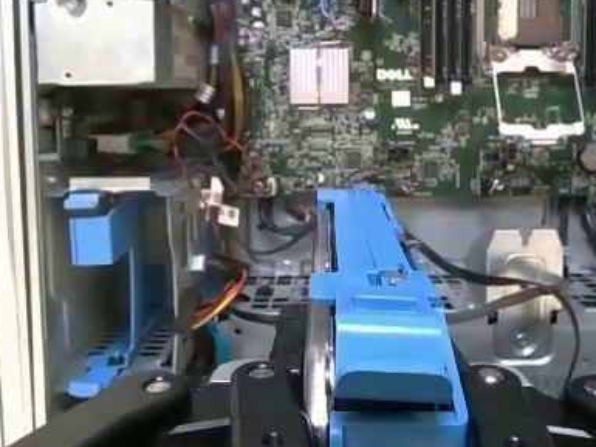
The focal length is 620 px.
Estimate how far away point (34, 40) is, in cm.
32.2
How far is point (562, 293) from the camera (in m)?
0.39
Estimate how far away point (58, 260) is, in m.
0.35
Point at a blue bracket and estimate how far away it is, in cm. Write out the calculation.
Position in the image: (398, 426)
Edge pixels: (334, 347), (449, 334)
Span in the image = √((449 − 334)² + (347 − 334)²) = 116 px
Physical span ≈ 2.0 cm
Distance = focal length × physical span / span in the image = 620 × 2.0 / 116 = 10.7 cm
